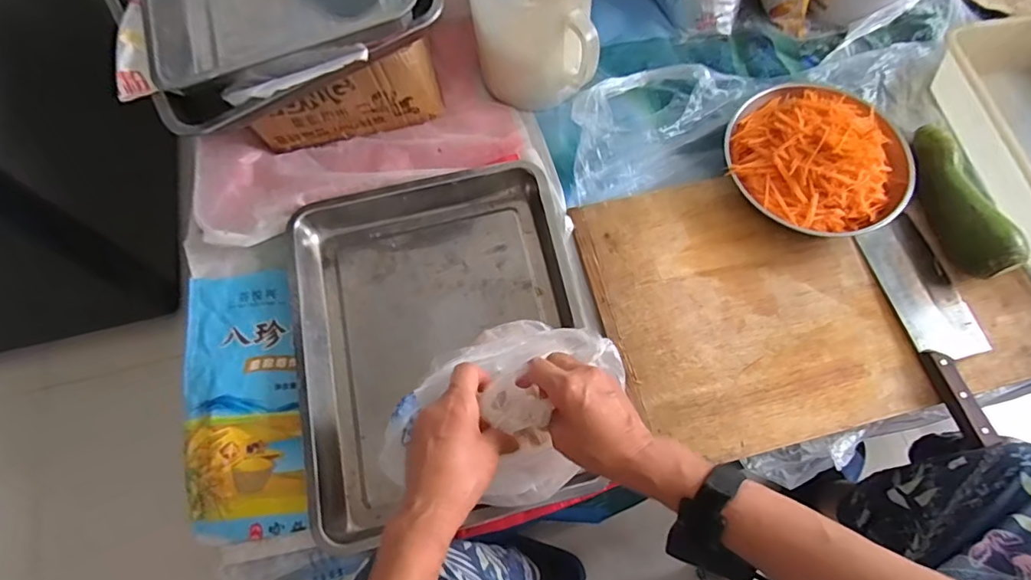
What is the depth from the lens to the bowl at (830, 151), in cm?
70.5
